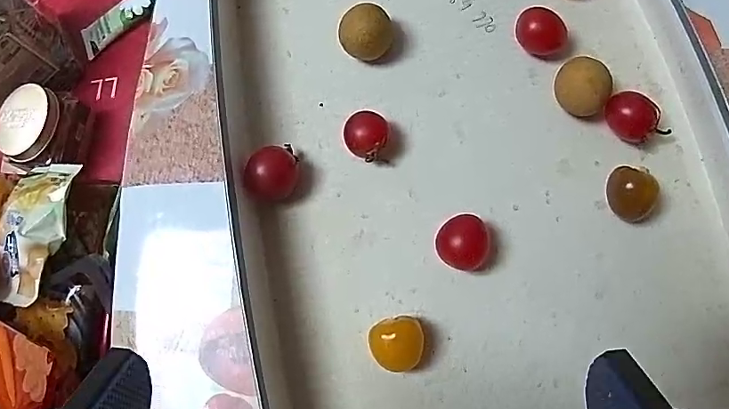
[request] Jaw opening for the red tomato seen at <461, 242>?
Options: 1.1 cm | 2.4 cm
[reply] 2.4 cm
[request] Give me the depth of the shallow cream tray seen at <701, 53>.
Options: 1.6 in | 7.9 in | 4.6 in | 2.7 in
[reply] 7.9 in
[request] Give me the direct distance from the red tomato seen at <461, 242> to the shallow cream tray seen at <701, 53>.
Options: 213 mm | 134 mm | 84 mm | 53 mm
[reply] 134 mm
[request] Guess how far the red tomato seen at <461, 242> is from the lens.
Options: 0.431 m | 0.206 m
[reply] 0.206 m
